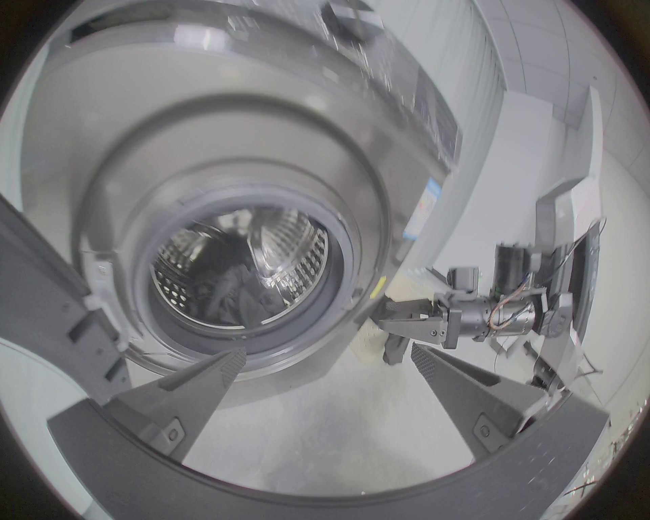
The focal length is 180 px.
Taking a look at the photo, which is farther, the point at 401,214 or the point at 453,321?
the point at 401,214

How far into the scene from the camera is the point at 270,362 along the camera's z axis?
341 mm

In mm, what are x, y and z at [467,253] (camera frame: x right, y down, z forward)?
(1831, -68, 1862)

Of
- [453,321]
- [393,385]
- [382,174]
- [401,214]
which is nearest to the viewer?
[453,321]

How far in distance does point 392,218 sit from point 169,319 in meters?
0.387

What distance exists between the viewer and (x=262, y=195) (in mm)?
151

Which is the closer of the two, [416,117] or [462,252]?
[416,117]

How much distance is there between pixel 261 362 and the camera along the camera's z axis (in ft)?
1.053

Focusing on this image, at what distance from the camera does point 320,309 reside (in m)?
0.348

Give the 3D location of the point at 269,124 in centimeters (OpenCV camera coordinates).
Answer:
(-4.6, -11.3, 12.1)

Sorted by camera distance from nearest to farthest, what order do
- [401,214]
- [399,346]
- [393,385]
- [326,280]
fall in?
[401,214] → [326,280] → [399,346] → [393,385]

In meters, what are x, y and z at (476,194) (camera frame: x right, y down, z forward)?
(1.909, -0.811, 1.690)

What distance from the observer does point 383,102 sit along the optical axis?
139 mm

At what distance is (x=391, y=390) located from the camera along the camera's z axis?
2.074 ft

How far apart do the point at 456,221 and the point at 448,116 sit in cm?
225.5

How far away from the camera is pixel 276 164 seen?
147 mm

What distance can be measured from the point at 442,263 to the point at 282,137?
2585 mm

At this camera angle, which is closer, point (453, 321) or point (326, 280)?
point (453, 321)

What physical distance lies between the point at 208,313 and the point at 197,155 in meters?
0.328

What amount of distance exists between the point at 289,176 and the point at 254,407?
644mm

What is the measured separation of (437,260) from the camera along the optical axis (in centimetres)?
217.7

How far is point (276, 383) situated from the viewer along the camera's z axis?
16.39 inches

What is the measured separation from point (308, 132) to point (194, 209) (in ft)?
0.400
